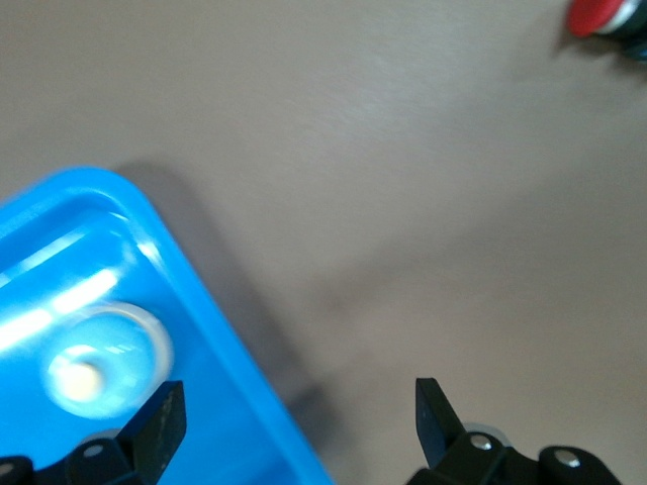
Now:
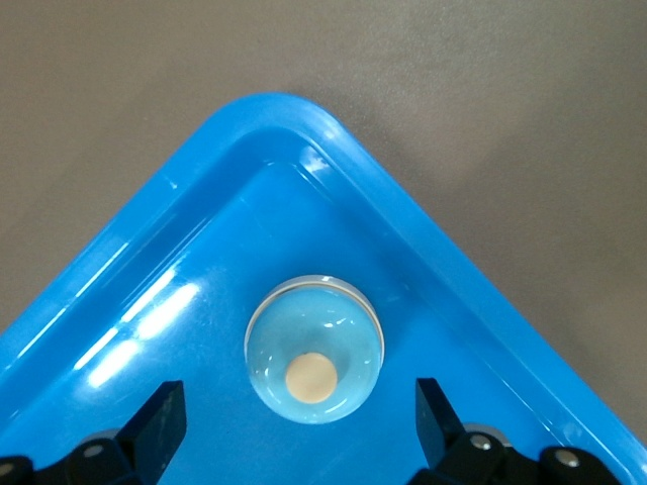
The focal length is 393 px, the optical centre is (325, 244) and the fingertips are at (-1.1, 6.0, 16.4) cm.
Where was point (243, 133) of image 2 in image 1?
[76, 192]
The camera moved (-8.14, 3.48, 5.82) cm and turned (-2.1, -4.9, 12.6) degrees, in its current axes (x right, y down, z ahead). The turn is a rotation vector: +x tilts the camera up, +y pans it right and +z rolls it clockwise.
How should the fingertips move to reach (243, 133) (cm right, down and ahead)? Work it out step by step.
Same point in image 1: (76, 192)
Lens distortion: small
Corrected for the turn = (76, 192) rotated by (2.1, 4.9, -12.6) degrees = (113, 230)
Parallax in x = 113 − 243 = -130 px
Pixels from centre = 113 − 325 = -212 px
Depth = (focal length × move right − pixels from centre × move ahead) / parallax = (393 × (-8.14) − (-212) × 5.82) / (-130) = (-3199.02 − (-1233.84)) / (-130) = -1965.18 / (-130) = 15.1 cm
Right of the camera = (x − centre x) × depth / focal length = (243 − 325) × 15.1 / 393 = -3.2 cm
Down from the camera = (y − centre y) × depth / focal length = (133 − 244) × 15.1 / 393 = -4.3 cm
From the fingertips = (right, down, depth) − fingertips = (-3.2, -4.3, 15.1) − (-1.1, 6.0, 16.4) = (-2.1, -10.3, -1.3) cm
Between the fingers? no
